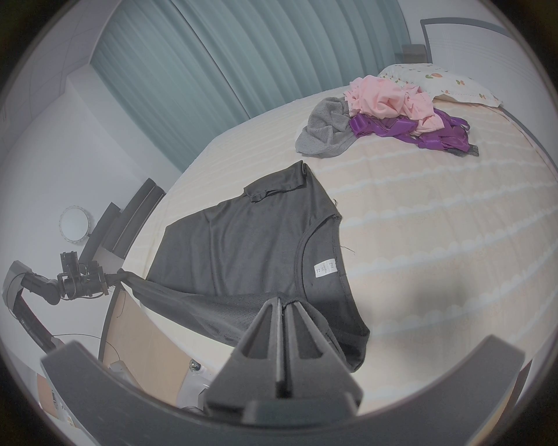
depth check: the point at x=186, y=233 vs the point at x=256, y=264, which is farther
the point at x=186, y=233

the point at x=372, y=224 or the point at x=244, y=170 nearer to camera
the point at x=372, y=224

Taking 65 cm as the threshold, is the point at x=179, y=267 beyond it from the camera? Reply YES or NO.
NO

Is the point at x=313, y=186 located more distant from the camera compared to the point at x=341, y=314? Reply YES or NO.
YES

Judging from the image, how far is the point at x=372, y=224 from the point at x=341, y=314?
13.5 cm

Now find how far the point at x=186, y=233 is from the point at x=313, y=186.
38.7 cm

